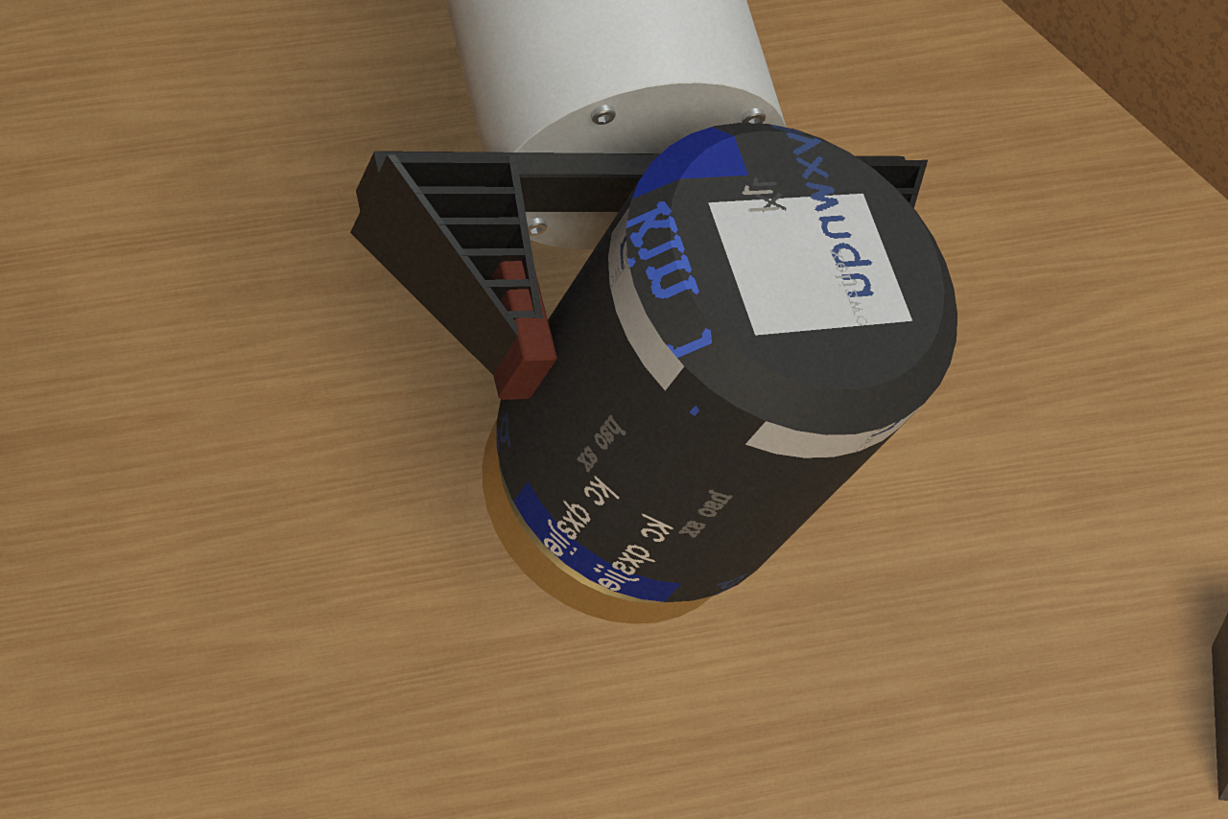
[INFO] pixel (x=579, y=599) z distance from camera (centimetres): 45.2
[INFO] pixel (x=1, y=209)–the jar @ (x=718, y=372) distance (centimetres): 38.6
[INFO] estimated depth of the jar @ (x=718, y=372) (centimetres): 37.7
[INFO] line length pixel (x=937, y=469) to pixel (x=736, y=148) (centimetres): 25.5
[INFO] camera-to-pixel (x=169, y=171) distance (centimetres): 70.0
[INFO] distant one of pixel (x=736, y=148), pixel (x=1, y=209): pixel (x=1, y=209)
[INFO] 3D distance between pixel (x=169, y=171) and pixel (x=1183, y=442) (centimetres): 33.0
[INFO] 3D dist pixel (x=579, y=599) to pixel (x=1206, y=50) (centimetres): 31.5
